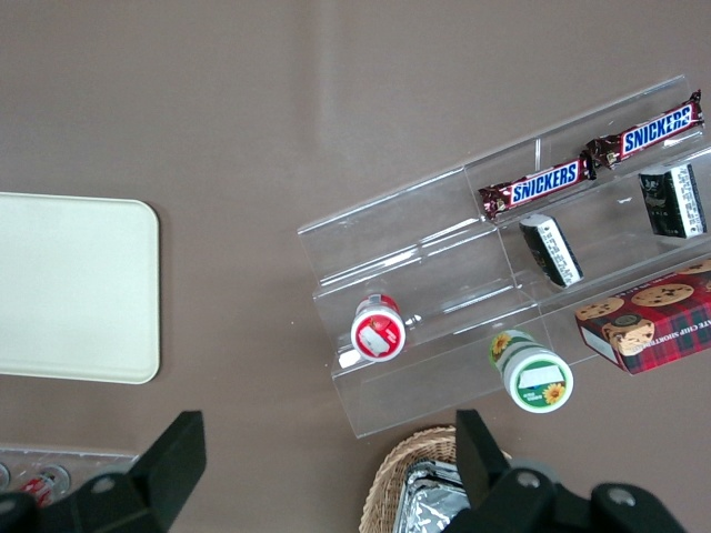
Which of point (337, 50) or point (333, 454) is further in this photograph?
point (333, 454)

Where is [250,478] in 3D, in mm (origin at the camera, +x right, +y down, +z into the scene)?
(-160, 309, 636)

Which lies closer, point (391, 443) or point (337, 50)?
point (337, 50)

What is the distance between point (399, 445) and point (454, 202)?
1.076ft

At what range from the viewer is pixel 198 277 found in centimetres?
59.8

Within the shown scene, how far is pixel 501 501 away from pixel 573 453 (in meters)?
0.612

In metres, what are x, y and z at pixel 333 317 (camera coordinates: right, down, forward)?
(-0.037, 0.070, 0.575)

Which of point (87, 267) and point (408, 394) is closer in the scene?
point (408, 394)

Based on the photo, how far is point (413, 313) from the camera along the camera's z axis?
1.931 feet

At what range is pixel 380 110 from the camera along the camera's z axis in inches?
21.85

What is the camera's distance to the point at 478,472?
0.115m

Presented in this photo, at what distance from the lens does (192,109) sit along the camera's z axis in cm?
56.9

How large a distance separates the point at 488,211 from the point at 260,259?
11.72 inches

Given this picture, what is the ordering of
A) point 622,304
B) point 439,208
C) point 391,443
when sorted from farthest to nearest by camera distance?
point 391,443
point 439,208
point 622,304

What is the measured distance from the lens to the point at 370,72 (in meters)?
0.549

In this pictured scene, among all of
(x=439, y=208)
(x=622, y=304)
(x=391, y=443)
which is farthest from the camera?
(x=391, y=443)

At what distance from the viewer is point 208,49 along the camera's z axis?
55.7 centimetres

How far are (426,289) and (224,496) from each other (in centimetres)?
42.0

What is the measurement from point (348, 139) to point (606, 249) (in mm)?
355

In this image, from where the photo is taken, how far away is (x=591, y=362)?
58.0cm

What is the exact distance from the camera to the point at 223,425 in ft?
2.053

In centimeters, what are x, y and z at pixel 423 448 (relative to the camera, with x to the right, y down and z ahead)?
(8.2, 24.8, 59.2)

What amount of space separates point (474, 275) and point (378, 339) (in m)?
0.225
